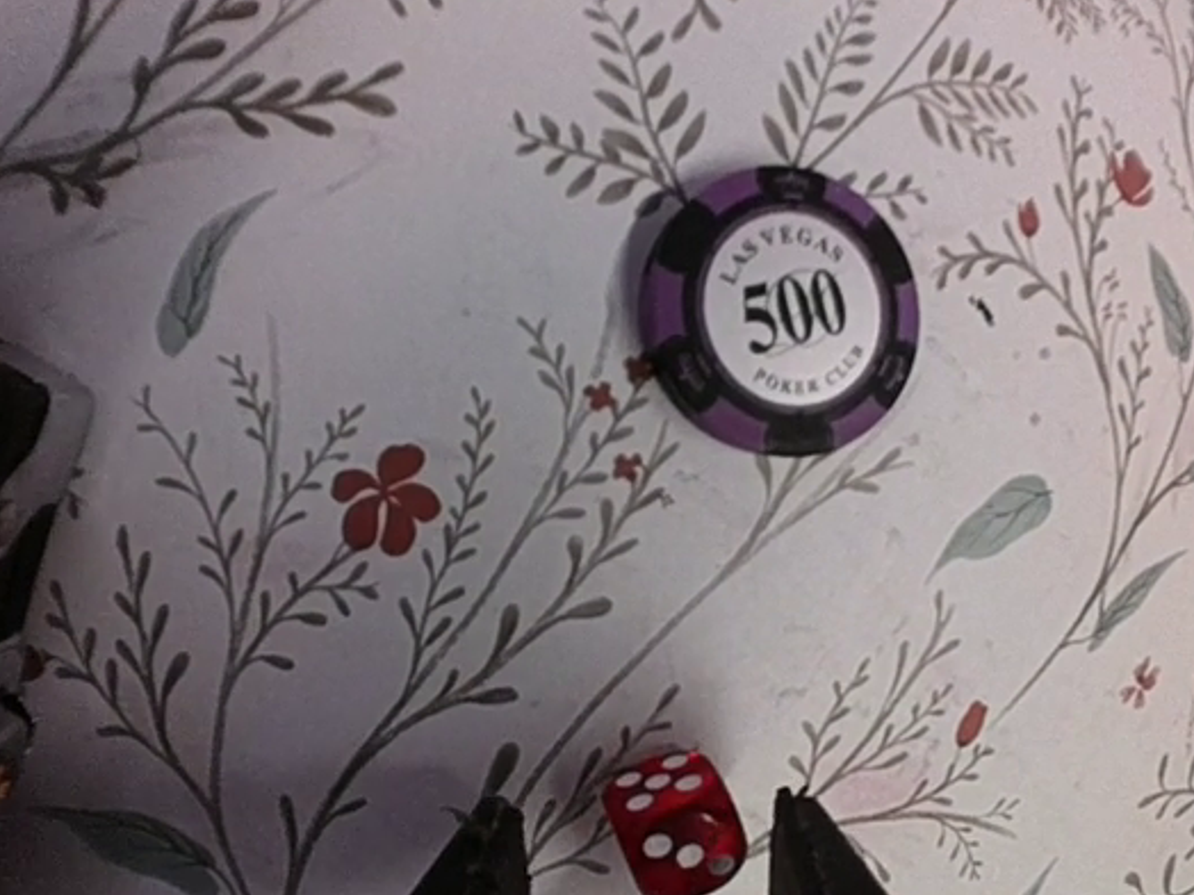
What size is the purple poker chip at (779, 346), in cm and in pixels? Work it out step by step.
True span: about 3.9 cm
Endpoints: (779, 169), (779, 454)
Span in pixels = 454 - 169 = 285 px
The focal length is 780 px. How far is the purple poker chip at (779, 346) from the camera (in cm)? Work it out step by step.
Distance = focal length * true span / span in pixels = 780 * 3.9 / 285 = 10.7 cm
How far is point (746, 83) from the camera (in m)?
0.106
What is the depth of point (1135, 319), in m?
0.126
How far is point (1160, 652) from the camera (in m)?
0.130
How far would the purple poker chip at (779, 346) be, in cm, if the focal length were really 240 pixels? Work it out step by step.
Distance = focal length * true span / span in pixels = 240 * 3.9 / 285 = 3.3 cm
